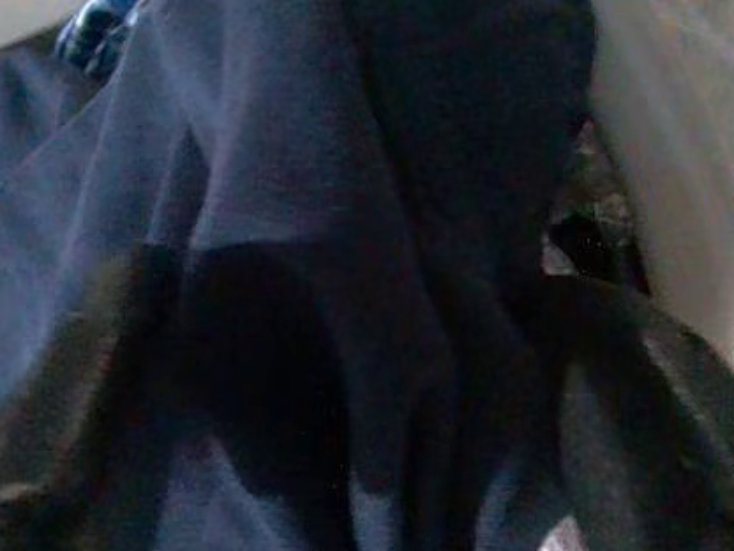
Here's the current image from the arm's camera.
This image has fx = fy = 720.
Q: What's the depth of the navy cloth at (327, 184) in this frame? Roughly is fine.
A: The camera sees the navy cloth at (327, 184) at a depth of 3 inches.
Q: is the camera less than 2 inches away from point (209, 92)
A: no
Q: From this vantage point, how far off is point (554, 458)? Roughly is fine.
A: The image puts point (554, 458) at a depth of 4 inches.
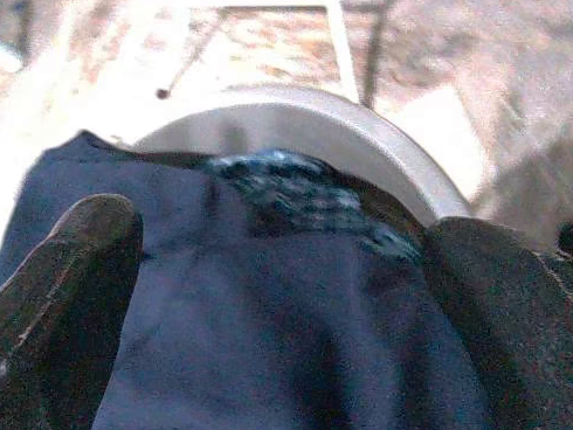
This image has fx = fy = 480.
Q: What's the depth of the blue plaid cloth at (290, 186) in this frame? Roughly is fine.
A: The camera sees the blue plaid cloth at (290, 186) at a depth of 13 inches.
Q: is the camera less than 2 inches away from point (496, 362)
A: no
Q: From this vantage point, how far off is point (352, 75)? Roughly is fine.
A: The image puts point (352, 75) at a depth of 37 inches.
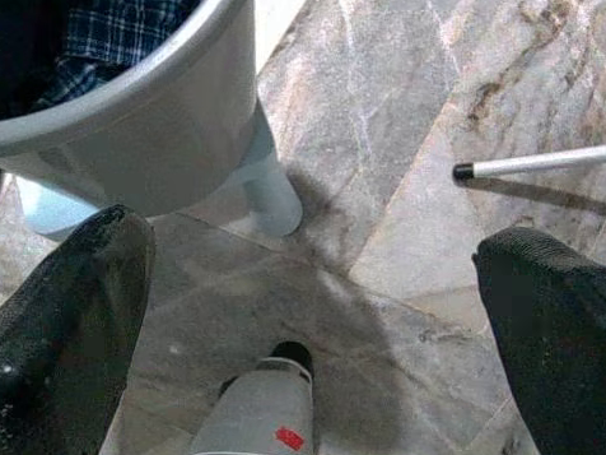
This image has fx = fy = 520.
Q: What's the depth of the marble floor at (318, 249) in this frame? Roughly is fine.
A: The camera sees the marble floor at (318, 249) at a depth of 32 inches.
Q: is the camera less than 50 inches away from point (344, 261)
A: yes
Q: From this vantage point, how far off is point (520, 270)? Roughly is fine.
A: The image puts point (520, 270) at a depth of 3 inches.
